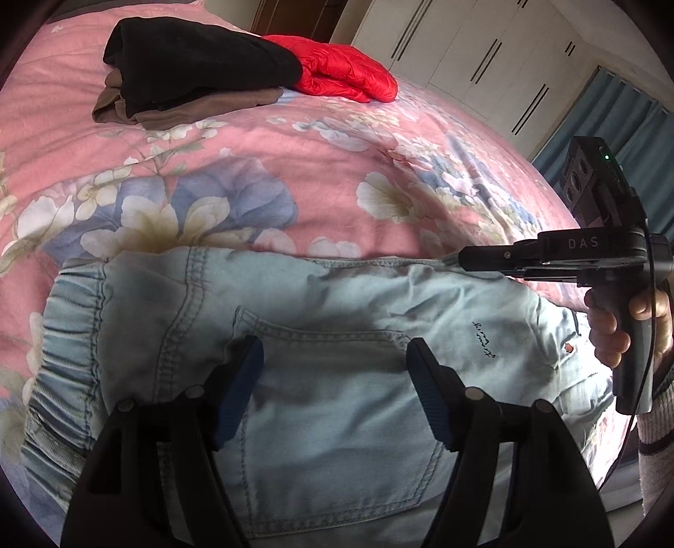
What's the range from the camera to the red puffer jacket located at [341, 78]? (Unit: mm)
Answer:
about 347 mm
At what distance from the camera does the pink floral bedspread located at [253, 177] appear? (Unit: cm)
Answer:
about 18.6 cm
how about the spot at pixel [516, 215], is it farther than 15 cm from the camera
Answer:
yes
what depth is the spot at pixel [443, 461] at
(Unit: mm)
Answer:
about 104 mm
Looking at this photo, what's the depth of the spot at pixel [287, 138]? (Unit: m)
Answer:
about 0.228 m
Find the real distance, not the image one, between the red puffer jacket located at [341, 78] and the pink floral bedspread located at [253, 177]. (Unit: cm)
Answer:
about 31.3 cm
